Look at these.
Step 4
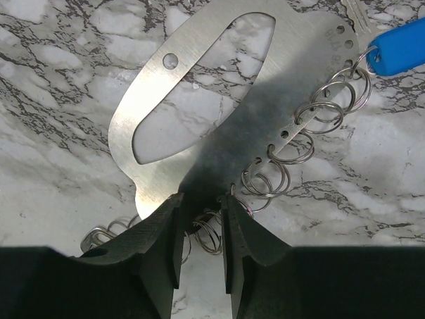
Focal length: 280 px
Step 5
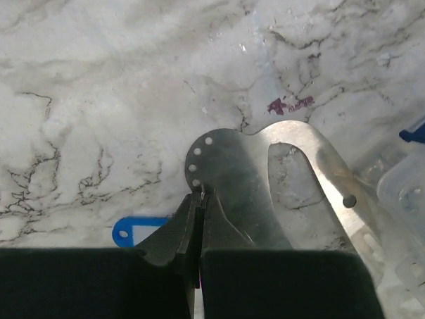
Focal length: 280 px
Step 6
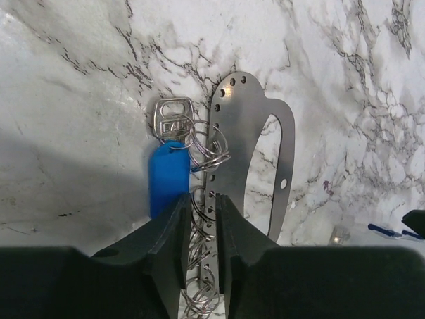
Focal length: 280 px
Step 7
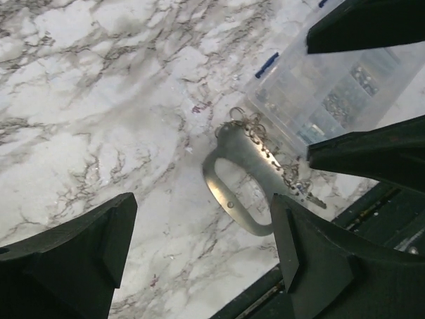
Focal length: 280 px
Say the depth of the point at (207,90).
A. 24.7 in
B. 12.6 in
B
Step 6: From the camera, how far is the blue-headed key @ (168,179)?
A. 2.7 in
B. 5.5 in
B
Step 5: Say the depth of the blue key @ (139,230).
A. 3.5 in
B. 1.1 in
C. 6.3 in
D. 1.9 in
C
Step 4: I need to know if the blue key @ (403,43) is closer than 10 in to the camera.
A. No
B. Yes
B
